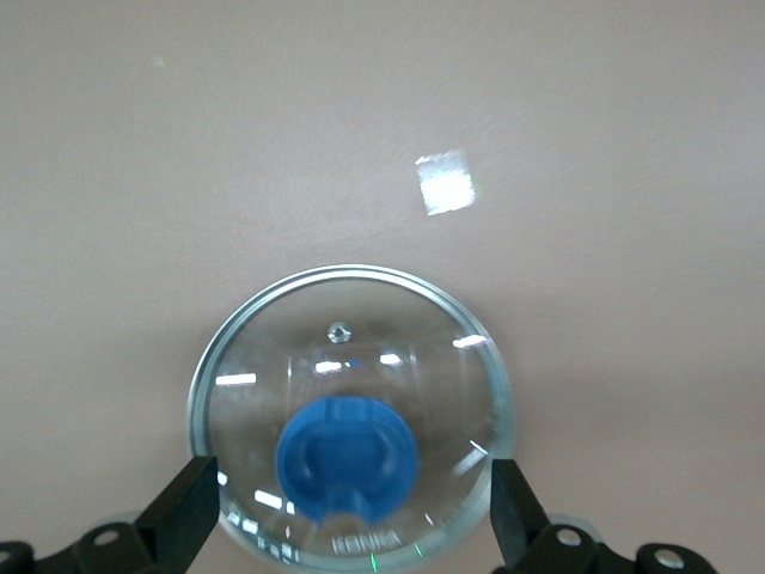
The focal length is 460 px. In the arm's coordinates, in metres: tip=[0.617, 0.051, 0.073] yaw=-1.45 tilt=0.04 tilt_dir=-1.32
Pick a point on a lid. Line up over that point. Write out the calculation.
Lid: at (352, 401)
Where the gripper would land: (359, 429)
Error right in the picture ≈ -0.003 m
Error up in the picture ≈ 0.009 m
Picture right, in the arm's axes = (cos(yaw), sin(yaw)) = (cos(-1.45), sin(-1.45)) = (0.121, -0.993)
Picture up, in the arm's axes = (-sin(yaw), cos(yaw)) = (0.993, 0.121)
Move = error right * picture right + error up * picture up = -0.003 * (0.121, -0.993) + 0.009 * (0.993, 0.121) = (0.009, 0.004) m
New position = tip + move = (0.617, 0.051) + (0.009, 0.004) = (0.626, 0.055) m
Distance to move = sqrt(0.009^2 + 0.004^2) = 0.010 m
Lined up before the move (within 0.02 m)? 0.010 < 0.02, so yes
